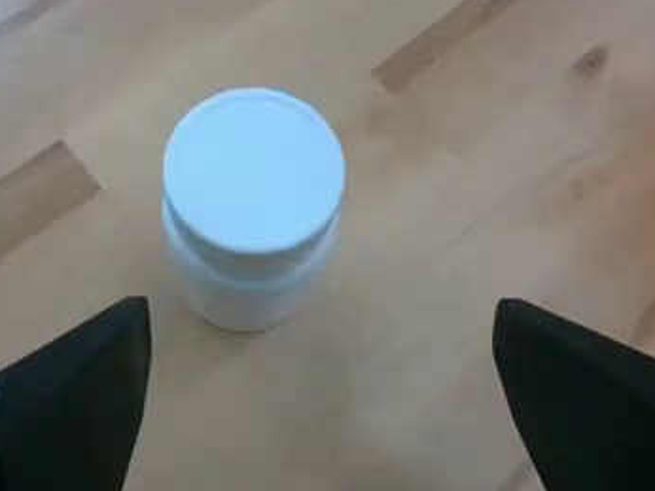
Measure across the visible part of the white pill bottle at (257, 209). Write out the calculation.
Actual span ≈ 3.6 cm
Edges: (163, 206), (337, 212)
Span in pixels = √((337 − 163)² + (212 − 206)²) = 174 px
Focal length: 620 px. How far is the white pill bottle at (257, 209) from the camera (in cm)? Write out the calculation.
Depth = focal length × actual span ÷ span in pixels = 620 × 3.6 ÷ 174 = 12.8 cm
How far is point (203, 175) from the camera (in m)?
0.128
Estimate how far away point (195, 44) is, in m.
0.225
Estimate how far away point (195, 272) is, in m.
0.140
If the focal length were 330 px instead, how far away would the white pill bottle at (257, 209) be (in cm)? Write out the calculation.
Depth = focal length × actual span ÷ span in pixels = 330 × 3.6 ÷ 174 = 6.8 cm
